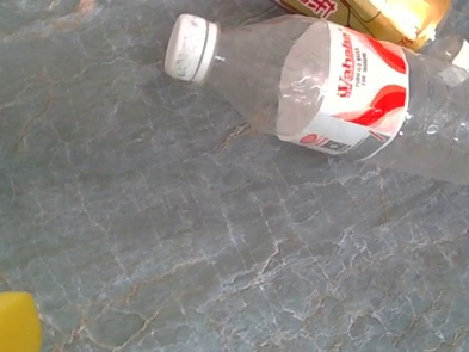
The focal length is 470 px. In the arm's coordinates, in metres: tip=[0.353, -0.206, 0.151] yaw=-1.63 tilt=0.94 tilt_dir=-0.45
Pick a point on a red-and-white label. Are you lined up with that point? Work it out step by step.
Red-and-white label: at (359, 117)
Where the gripper would land if it went straight down: (131, 327)
Offset right in the image ≈ 0.092 m
Offset up in the image ≈ 0.098 m
Image right, in the arm's axes = (cos(yaw), sin(yaw)) = (cos(-1.63), sin(-1.63)) = (-0.059, -0.998)
Image up, in the arm's axes = (-sin(yaw), cos(yaw)) = (0.998, -0.059)
Move = offset right * image right + offset up * image up = 0.092 * (-0.059, -0.998) + 0.098 * (0.998, -0.059) = (0.092, -0.098) m
New position = tip + move = (0.353, -0.206) + (0.092, -0.098) = (0.445, -0.304) m
Length of the move = sqrt(0.092^2 + (-0.098)^2) = 0.134 m
Lined up (within 0.02 m)? 0.134 >= 0.02, so no
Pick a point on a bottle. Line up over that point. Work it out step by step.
Bottle: at (312, 81)
Where the gripper would land if it went straight down: (131, 327)
Offset right in the image ≈ 0.064 m
Offset up in the image ≈ 0.110 m
Image right, in the arm's axes = (cos(yaw), sin(yaw)) = (cos(-1.63), sin(-1.63)) = (-0.059, -0.998)
Image up, in the arm's axes = (-sin(yaw), cos(yaw)) = (0.998, -0.059)
Move = offset right * image right + offset up * image up = 0.064 * (-0.059, -0.998) + 0.110 * (0.998, -0.059) = (0.106, -0.070) m
New position = tip + move = (0.353, -0.206) + (0.106, -0.070) = (0.459, -0.276) m
Length of the move = sqrt(0.106^2 + (-0.070)^2) = 0.127 m
Lined up before moving (within 0.02 m)? 0.127 >= 0.02, so no
